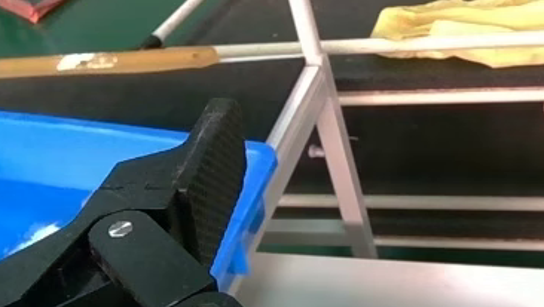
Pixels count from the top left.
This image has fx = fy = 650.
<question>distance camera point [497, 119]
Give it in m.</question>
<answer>1.63 m</answer>
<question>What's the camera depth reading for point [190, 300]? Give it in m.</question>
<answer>0.10 m</answer>
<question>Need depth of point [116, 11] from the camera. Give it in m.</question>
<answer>3.91 m</answer>
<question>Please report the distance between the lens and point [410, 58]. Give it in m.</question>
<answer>1.21 m</answer>
